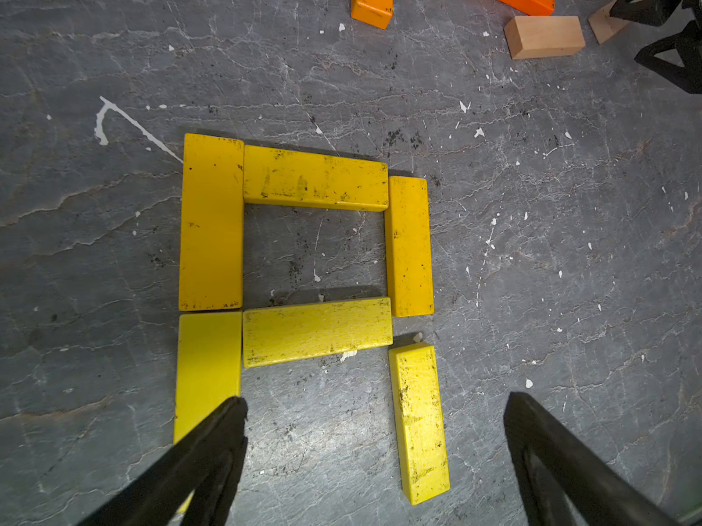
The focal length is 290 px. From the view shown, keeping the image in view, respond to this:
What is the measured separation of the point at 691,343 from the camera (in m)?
0.305

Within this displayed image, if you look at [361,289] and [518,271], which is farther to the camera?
[518,271]

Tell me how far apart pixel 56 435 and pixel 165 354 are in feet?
0.173

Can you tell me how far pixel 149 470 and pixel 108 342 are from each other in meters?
0.124

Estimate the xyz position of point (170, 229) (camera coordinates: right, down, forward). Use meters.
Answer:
(-0.100, -0.018, 0.175)

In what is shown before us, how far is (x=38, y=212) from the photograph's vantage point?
0.526ft

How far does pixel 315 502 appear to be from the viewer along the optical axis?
0.613 ft

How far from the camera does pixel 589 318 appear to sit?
0.263m

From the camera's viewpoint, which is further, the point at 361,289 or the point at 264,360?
the point at 361,289

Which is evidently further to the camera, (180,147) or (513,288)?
(513,288)

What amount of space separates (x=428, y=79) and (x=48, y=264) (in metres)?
0.264

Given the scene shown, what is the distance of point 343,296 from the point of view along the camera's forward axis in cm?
19.9

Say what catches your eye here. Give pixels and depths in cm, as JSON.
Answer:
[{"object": "yellow blocks", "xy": [316, 178], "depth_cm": 18.4}, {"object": "tan block", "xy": [545, 36], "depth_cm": 25.0}]

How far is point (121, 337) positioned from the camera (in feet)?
0.545

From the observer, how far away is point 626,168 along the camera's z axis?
0.294m

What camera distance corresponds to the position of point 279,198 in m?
0.178

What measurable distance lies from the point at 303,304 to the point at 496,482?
0.199 metres

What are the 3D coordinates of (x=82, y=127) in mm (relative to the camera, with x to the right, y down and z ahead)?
(-141, -68, 167)
